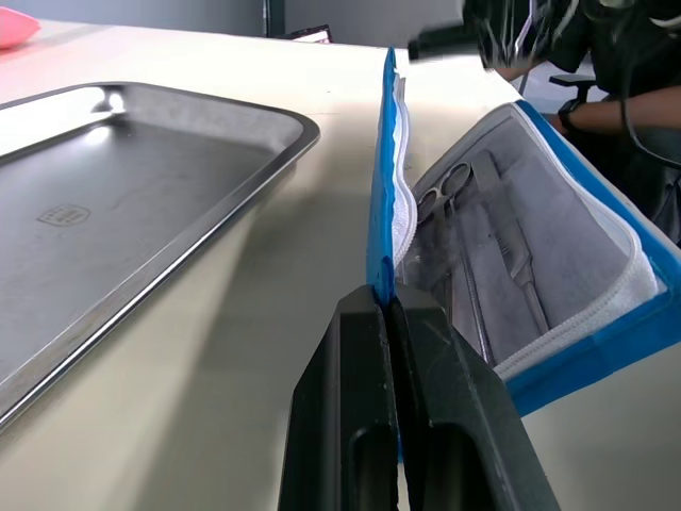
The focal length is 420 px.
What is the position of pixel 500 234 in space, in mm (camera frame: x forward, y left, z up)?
(157, -60, 7)

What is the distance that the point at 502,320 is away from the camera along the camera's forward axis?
0.434 ft

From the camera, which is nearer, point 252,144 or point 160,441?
point 160,441

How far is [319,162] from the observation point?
0.984 ft

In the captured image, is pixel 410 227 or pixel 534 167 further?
pixel 534 167

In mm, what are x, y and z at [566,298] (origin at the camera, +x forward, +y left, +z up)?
(114, -62, -12)

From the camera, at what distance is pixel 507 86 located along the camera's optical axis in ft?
1.717

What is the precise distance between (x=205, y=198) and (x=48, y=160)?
5.16 inches

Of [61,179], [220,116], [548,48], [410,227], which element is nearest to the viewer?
[410,227]

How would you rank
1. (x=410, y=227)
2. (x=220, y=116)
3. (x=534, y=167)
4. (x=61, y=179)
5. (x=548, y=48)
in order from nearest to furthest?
1. (x=410, y=227)
2. (x=534, y=167)
3. (x=548, y=48)
4. (x=61, y=179)
5. (x=220, y=116)

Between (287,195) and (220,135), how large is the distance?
11.1cm

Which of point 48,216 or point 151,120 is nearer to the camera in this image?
point 48,216

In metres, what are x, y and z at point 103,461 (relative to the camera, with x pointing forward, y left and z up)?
(0.125, 0.072, -0.063)

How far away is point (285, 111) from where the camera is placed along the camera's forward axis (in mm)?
312

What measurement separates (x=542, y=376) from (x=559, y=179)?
70 millimetres

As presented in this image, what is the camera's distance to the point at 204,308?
0.579 ft

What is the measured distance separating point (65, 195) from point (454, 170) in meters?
0.229

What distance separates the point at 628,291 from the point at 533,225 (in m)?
0.049

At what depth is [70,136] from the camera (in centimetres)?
31.4

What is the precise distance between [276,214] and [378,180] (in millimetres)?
125

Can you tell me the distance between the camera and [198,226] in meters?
0.191

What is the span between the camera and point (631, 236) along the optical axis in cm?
10.4

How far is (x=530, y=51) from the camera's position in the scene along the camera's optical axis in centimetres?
20.7
